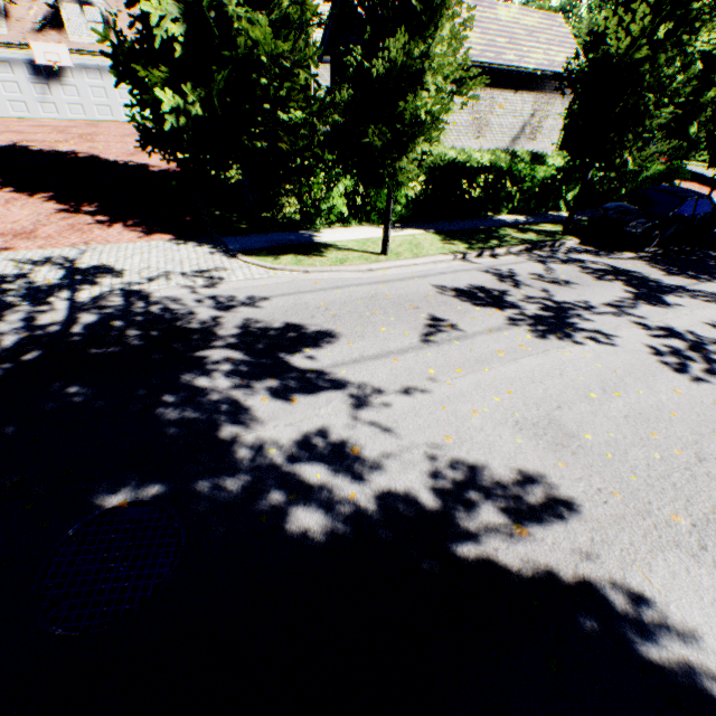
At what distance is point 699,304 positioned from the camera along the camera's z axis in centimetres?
843

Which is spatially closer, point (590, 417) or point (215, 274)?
point (590, 417)

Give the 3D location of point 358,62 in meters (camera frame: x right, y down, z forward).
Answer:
(0.01, -5.61, 6.78)

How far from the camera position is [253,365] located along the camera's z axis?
5594 mm

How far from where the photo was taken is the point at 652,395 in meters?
5.53

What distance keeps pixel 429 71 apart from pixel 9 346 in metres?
8.78

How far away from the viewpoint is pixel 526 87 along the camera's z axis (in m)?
15.6

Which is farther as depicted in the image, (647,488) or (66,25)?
(66,25)

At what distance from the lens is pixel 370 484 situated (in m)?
3.98

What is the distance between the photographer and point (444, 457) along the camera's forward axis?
435 centimetres

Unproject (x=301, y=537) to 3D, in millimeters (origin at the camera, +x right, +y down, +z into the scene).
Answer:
(-546, 1735, 3459)

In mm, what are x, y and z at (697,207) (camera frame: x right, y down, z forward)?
(11026, -4886, 11625)

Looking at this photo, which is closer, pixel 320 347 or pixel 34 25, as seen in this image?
pixel 320 347

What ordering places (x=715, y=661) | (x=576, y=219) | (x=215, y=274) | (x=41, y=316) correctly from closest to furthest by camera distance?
(x=715, y=661) < (x=41, y=316) < (x=215, y=274) < (x=576, y=219)

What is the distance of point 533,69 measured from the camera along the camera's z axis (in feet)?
49.5

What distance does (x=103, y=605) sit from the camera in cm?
292

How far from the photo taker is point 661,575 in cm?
337

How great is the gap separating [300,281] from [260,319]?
1885 millimetres

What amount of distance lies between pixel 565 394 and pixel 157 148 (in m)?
12.0

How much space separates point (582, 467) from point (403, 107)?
261 inches

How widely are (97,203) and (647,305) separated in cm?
1573

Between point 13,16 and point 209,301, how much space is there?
27.9m

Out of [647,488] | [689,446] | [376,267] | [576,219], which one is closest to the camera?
[647,488]
